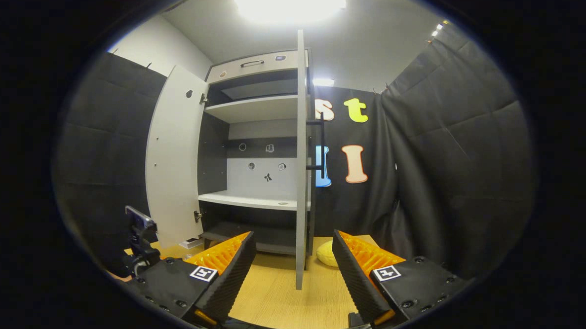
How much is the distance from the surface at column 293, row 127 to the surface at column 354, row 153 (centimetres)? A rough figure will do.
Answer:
56
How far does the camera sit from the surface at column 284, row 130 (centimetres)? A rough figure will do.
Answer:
88
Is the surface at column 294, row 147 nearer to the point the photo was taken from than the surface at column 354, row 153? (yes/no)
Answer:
Yes.
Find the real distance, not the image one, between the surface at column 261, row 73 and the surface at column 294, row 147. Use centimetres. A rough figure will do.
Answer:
49
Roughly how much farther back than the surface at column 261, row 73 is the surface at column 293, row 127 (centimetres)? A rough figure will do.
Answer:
24
